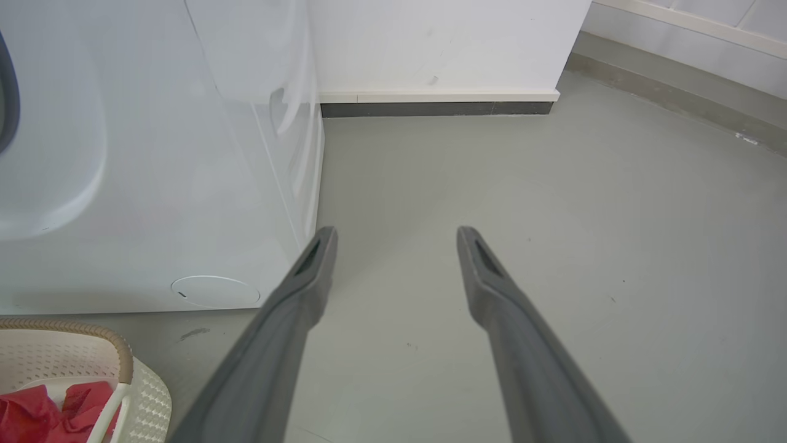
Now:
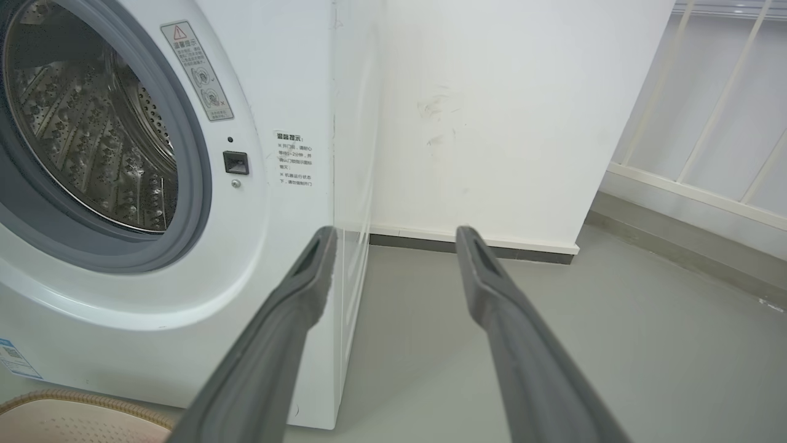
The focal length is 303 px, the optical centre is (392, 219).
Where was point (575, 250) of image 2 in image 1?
[555, 96]
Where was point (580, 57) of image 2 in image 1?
out of view
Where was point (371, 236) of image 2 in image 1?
[323, 107]
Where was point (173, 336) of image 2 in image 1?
[67, 240]
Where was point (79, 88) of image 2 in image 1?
out of view
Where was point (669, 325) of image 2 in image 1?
[647, 165]
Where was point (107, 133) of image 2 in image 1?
out of view
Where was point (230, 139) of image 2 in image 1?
out of view
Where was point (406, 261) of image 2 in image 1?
[368, 131]
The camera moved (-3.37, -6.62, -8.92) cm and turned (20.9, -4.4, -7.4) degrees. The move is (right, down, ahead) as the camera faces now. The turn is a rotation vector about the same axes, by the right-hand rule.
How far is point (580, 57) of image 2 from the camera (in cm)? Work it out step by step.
Match in image 1: out of view, so can't triangulate
Depth ≈ 74.8 cm
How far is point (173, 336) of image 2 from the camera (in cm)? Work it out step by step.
Match in image 1: (67, 240)
Lens distortion: too large to triangulate
Depth ≈ 40.1 cm
